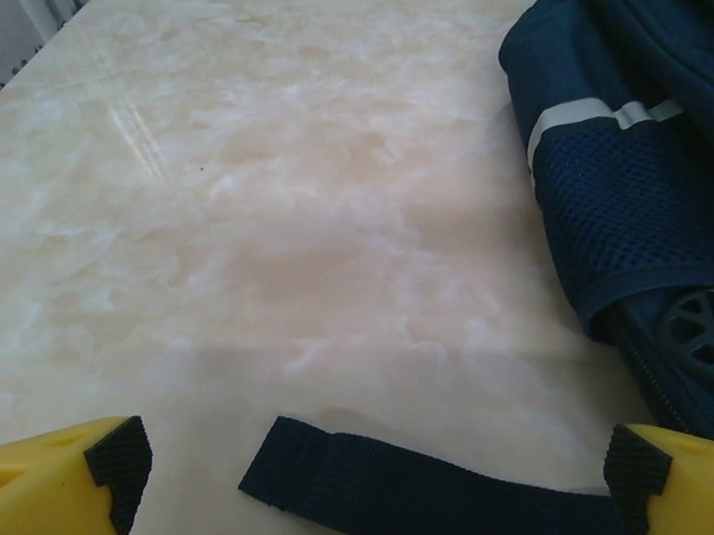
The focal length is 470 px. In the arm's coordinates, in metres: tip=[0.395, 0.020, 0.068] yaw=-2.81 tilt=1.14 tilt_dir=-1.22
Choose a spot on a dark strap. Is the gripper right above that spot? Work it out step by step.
Dark strap: pixel (365, 488)
Going straight down, the gripper lands at: (380, 507)
Offset right in the picture ~ -0.004 m
Offset up in the picture ~ 0.006 m
Picture right, in the arm's axes = (cos(yaw), sin(yaw)) = (cos(-2.81), sin(-2.81)) = (-0.946, -0.326)
Picture up, in the arm's axes = (-sin(yaw), cos(yaw)) = (0.326, -0.946)
Move = offset right * picture right + offset up * picture up = -0.004 * (-0.946, -0.326) + 0.006 * (0.326, -0.946) = (0.006, -0.004) m
Goal = tip + move = (0.395, 0.020) + (0.006, -0.004) = (0.401, 0.016) m
Distance to move = sqrt(0.006**2 + (-0.004)**2) = 0.007 m
Lined up (within 0.02 m)? 0.007 < 0.02, so yes
